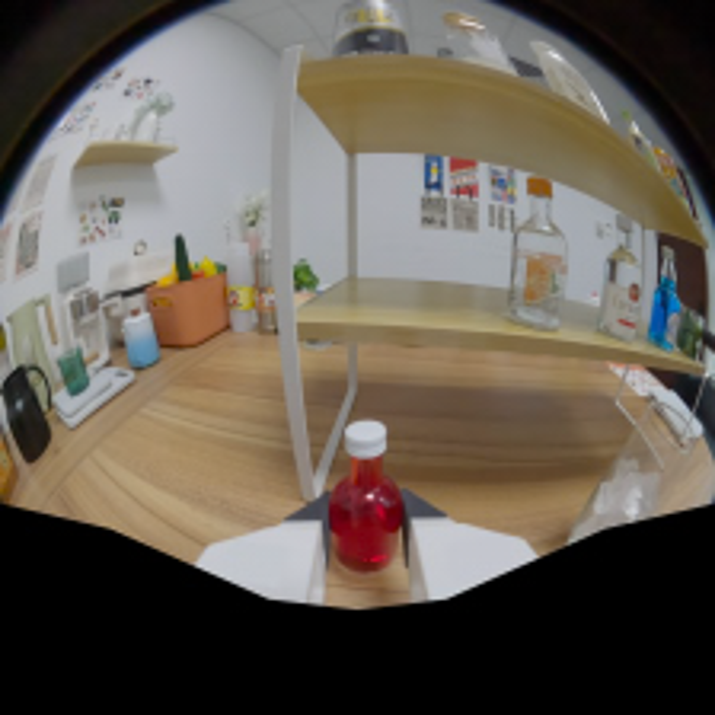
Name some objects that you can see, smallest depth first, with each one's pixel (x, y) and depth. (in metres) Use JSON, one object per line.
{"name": "clear glass bottle", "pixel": [541, 250], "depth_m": 0.123}
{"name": "wooden wall shelf", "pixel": [362, 311], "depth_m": 0.170}
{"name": "orange storage basket", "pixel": [186, 314], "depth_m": 0.515}
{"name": "clear glass bottle", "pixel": [263, 260], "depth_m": 0.558}

